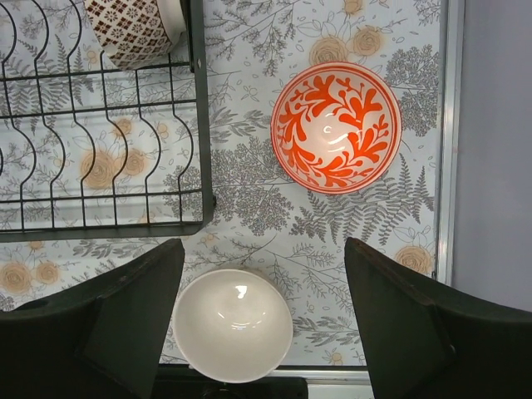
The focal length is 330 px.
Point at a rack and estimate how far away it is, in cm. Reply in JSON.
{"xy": [41, 208], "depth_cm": 37.6}
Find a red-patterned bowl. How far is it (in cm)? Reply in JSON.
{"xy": [337, 116], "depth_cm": 32.8}
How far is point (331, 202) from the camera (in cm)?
35.4
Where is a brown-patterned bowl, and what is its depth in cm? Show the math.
Pixel: (137, 31)
Edges: (96, 34), (179, 34)
Size in the image = 179 - 96 = 83 px
Real size: about 6.7 cm
Distance = focal length * real size / size in the image = 330 * 6.7 / 83 = 26.6 cm
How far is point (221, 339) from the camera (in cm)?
35.5
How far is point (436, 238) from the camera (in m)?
0.36
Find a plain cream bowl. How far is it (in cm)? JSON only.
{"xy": [233, 330], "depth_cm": 36.6}
